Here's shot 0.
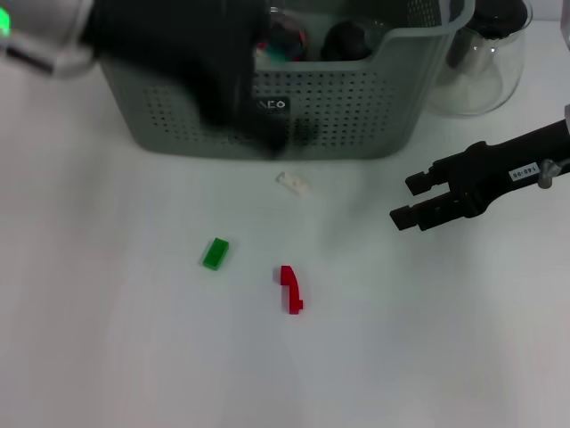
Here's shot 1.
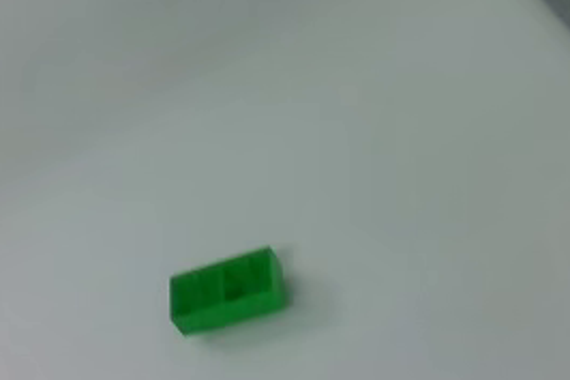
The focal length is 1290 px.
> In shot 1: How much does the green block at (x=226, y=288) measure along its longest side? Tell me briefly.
I'd say 0.035m.
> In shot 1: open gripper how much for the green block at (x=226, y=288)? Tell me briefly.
Best guess: 0.018m.
